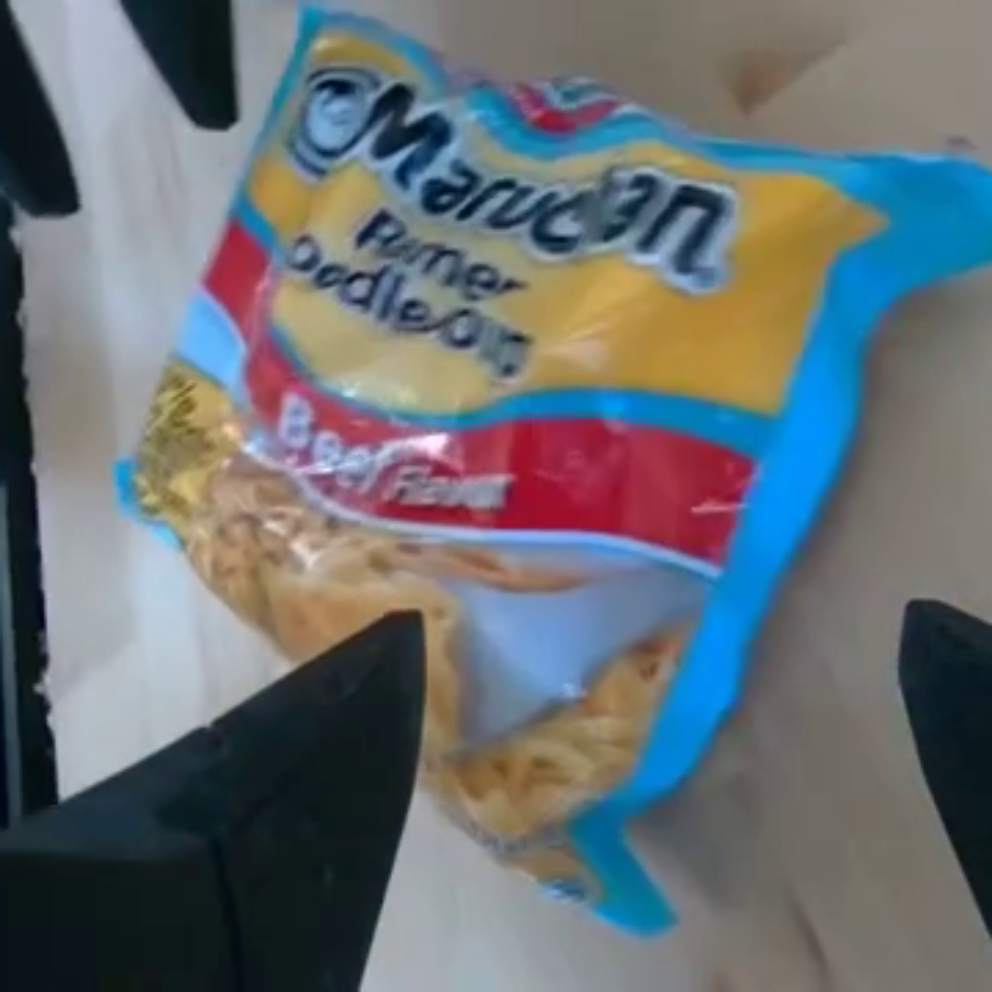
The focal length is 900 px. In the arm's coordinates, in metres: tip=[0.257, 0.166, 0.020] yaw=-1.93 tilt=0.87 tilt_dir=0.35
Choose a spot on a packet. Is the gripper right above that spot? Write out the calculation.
Packet: at (505, 403)
Where the gripper would land: (692, 650)
Error right in the picture: about -0.018 m
Error up in the picture: about 0.033 m
Picture right, in the arm's axes = (cos(yaw), sin(yaw)) = (cos(-1.93), sin(-1.93)) = (-0.352, -0.936)
Picture up, in the arm's axes = (-sin(yaw), cos(yaw)) = (0.936, -0.352)
Move = error right * picture right + error up * picture up = -0.018 * (-0.352, -0.936) + 0.033 * (0.936, -0.352) = (0.037, 0.005) m
New position = tip + move = (0.257, 0.166) + (0.037, 0.005) = (0.294, 0.171) m
Length of the move = sqrt(0.037^2 + 0.005^2) = 0.037 m
Lined up (within 0.02 m)? 0.037 >= 0.02, so no
